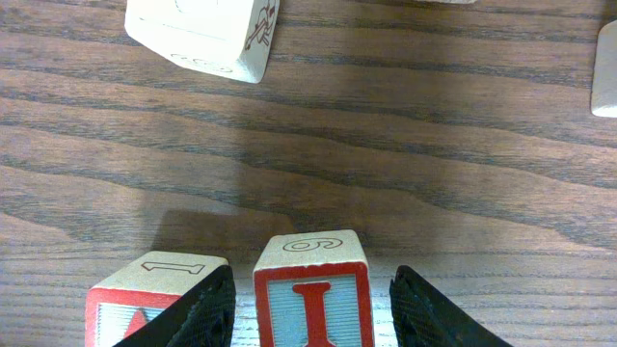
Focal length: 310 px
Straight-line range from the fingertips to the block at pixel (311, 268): 19mm.
